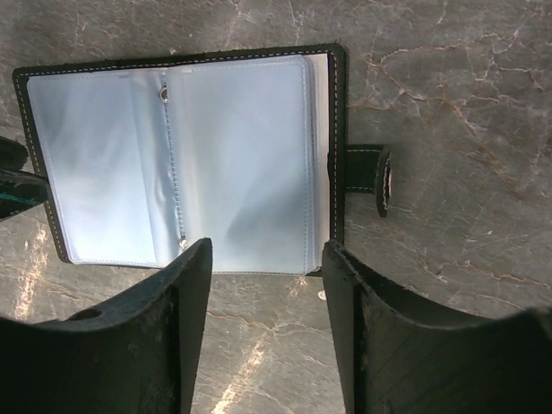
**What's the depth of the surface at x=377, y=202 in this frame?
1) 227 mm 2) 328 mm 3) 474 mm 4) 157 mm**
4

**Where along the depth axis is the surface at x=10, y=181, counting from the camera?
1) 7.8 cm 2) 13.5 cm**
2

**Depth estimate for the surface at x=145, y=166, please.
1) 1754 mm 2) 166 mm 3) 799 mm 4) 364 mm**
2

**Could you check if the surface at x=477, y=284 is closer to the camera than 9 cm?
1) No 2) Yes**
1

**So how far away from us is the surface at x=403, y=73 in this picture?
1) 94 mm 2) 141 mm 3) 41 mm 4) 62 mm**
2

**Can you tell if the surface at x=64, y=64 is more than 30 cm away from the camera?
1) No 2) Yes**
1

